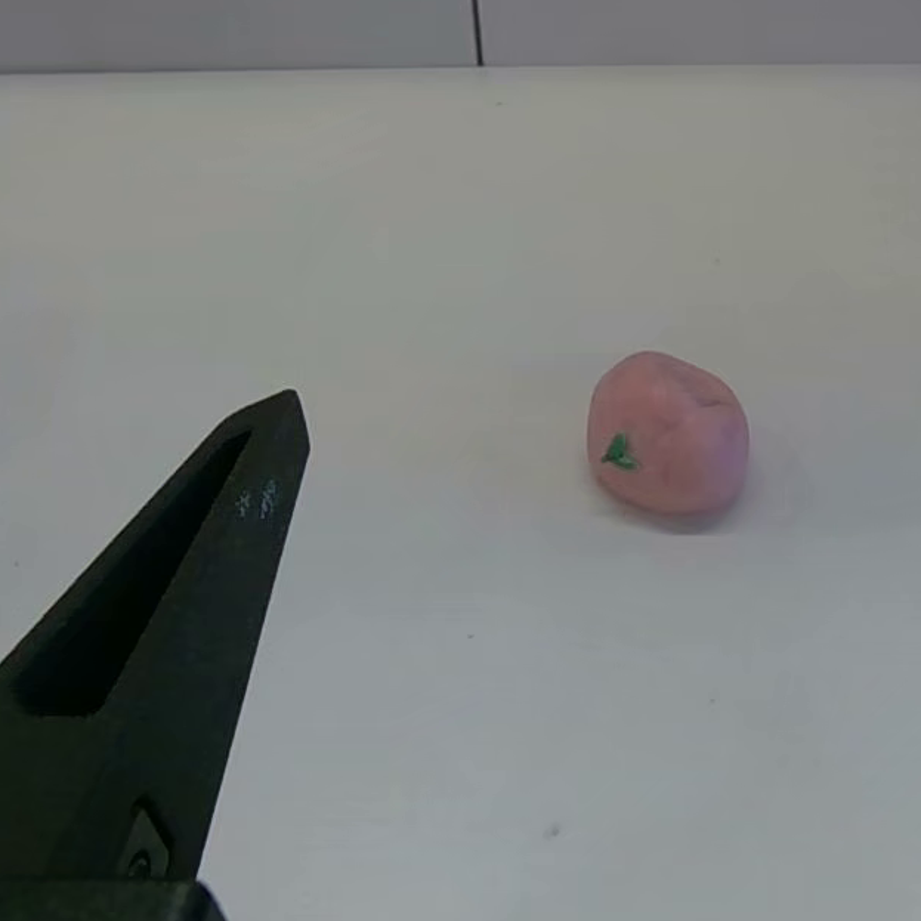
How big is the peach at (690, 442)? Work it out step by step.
True size ≈ 5.6 cm
Endpoints: (588, 419), (748, 455)
Apparent size = sqrt((748 - 588)^2 + (455 - 419)^2) = 164 px
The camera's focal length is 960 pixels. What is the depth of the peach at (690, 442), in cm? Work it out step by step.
Depth = focal length * true size / apparent size = 960 * 5.6 / 164 = 32.8 cm
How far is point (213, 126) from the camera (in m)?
0.597
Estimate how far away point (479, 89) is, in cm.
62.7
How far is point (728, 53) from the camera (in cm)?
64.3
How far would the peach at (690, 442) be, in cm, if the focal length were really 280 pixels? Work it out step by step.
Depth = focal length * true size / apparent size = 280 * 5.6 / 164 = 9.6 cm
